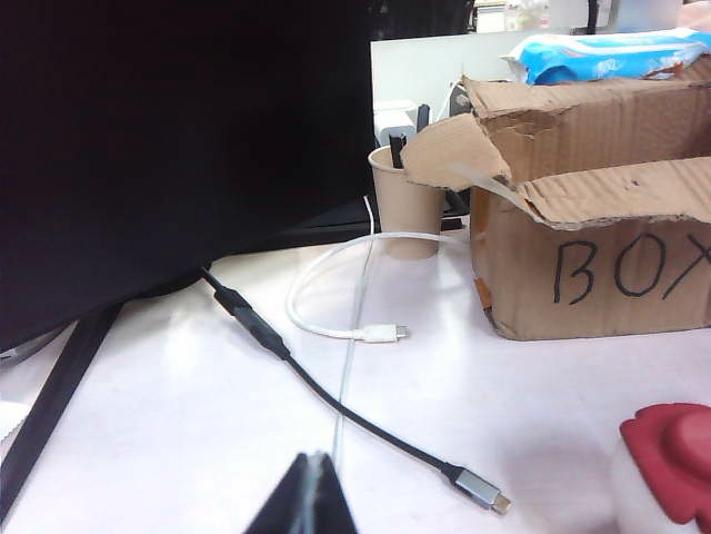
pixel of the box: 600,279
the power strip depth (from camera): Power strip not found
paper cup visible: YES
